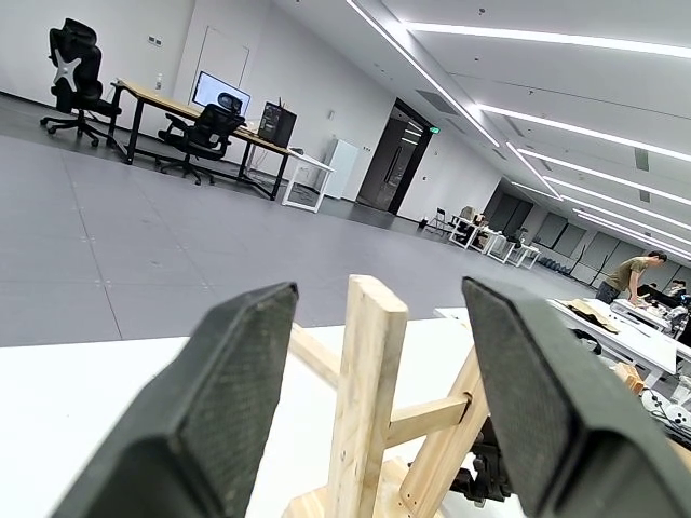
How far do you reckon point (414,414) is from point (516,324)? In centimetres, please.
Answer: 20.9 cm.
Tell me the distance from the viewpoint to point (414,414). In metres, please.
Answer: 0.252 m.
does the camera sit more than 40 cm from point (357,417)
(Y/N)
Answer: N.
